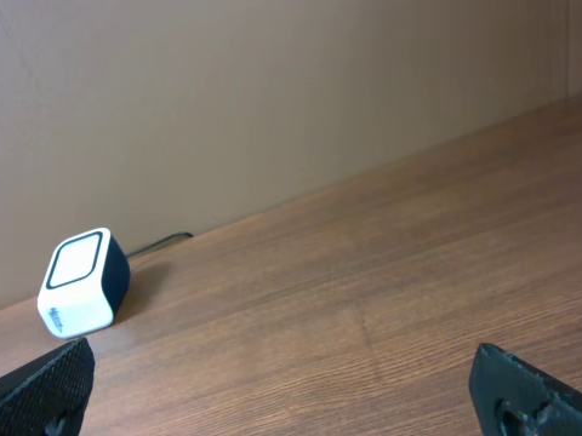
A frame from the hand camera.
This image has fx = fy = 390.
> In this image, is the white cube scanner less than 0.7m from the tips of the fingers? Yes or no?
yes
